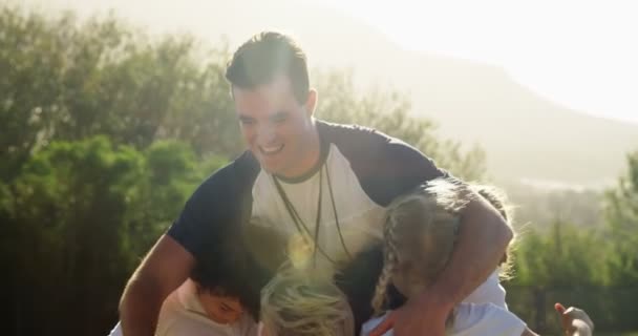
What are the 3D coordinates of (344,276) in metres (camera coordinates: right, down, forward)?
(0.08, 0.33, 3.70)

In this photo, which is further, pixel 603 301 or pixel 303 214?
pixel 603 301

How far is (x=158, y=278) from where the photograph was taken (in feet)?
12.2

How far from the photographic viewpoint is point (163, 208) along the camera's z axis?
2009 centimetres

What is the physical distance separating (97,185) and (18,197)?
170 cm

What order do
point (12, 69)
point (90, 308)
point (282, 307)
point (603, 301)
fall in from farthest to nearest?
point (12, 69), point (603, 301), point (90, 308), point (282, 307)

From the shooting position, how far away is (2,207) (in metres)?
19.7

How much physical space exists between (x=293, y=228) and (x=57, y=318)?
54.3ft

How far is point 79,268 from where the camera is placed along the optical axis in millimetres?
19203

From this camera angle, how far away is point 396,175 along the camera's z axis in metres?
3.63

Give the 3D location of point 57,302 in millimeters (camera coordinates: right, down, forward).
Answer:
(-4153, 2139, 19438)

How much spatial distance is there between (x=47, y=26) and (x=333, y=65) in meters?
10.6

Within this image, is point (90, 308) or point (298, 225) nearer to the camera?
point (298, 225)

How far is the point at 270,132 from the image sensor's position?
3.66m

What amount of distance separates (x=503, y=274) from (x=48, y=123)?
125 feet

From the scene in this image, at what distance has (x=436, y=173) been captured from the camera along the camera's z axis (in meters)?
3.59

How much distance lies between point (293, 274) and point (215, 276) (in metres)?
0.38

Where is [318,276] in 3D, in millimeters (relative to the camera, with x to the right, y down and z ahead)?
(-1, 306, 3453)

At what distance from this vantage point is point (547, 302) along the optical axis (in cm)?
2480

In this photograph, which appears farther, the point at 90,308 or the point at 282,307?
the point at 90,308

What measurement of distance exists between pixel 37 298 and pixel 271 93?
16594 millimetres

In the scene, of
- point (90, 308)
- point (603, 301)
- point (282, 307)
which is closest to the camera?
point (282, 307)

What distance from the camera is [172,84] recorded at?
139 feet
